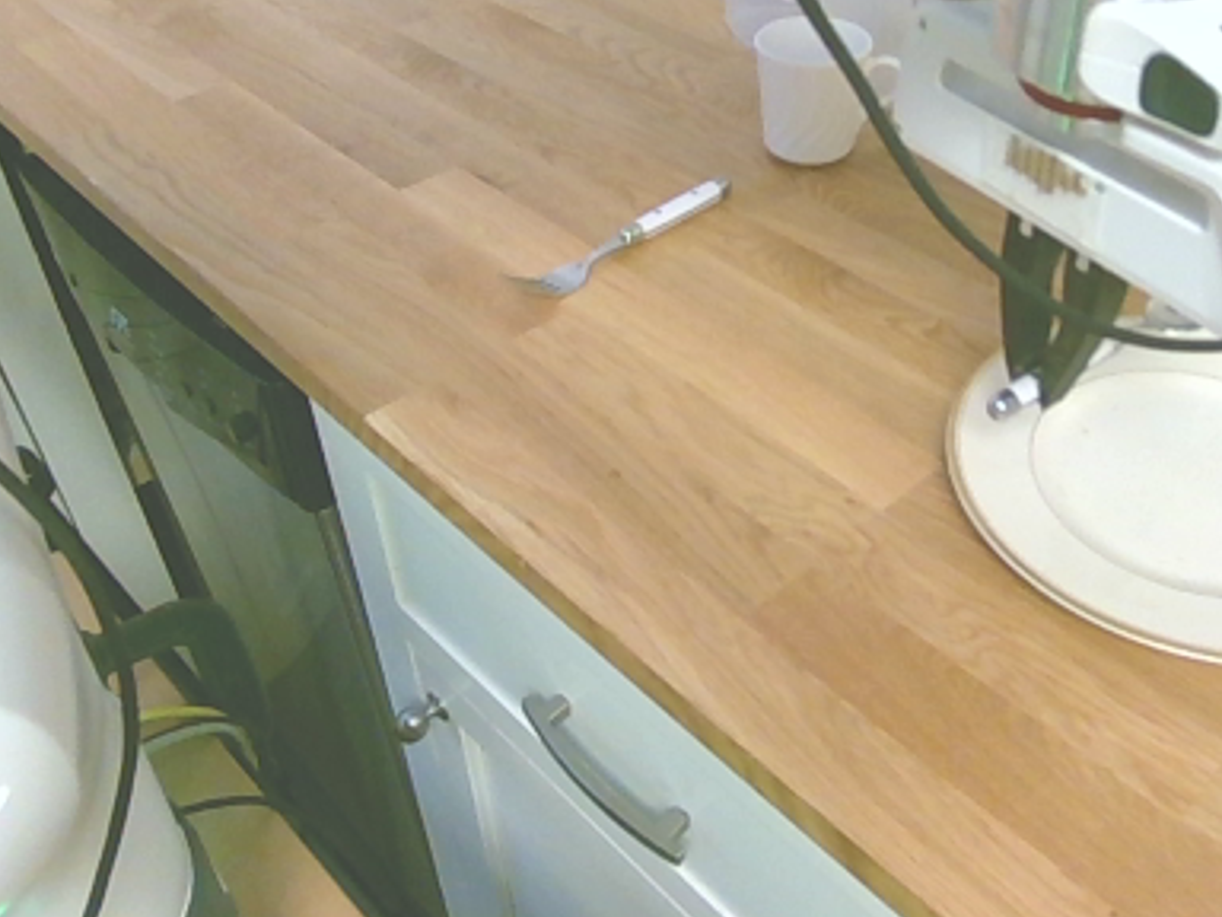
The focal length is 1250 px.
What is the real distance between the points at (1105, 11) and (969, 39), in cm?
9.5
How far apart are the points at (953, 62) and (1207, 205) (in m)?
0.132
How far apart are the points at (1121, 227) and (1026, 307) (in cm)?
8.4
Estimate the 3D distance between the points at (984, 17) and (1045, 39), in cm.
6.4
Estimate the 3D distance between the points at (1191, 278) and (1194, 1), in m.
0.101
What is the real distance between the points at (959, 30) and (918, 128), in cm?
5.8
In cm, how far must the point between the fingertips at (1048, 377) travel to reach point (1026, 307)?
4.3
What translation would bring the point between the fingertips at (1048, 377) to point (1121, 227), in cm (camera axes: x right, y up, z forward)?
0.4, 5.8, -10.2
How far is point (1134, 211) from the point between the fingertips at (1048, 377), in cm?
12.7
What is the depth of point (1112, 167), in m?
0.478
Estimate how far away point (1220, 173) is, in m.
0.432
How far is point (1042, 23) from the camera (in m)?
0.442
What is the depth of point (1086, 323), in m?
0.539
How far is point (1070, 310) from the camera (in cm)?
53.9
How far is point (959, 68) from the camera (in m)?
0.528
